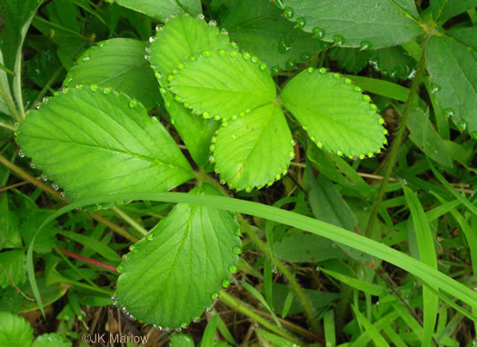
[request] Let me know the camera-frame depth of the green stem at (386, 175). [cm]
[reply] Around 17.4 cm.
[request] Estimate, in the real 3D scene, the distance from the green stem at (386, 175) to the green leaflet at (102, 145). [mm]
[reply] The distance is about 74 mm.
